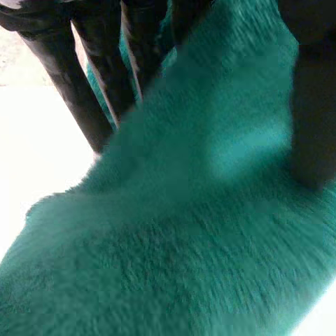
[request] Give the depth of the surface at (37, 95) relative to the camera. In centimetres, please. Round it.
[reply] 52
[request] how far is the surface at (21, 78) from the surface at (10, 60) in real life
In centimetres, please. Round it.
[reply] 4
[request] Depth estimate for the surface at (15, 33), please. In centimetres, please. Round it.
[reply] 58
[request] How much distance separates the camera from the surface at (21, 78)? In centimetres, please. Round it.
[reply] 61
[request] Distance between the surface at (37, 95) and the surface at (15, 33) please
In centimetres, please. Round it.
[reply] 17
[request] The surface at (10, 60) — depth? In centimetres, please. Round it.
[reply] 59
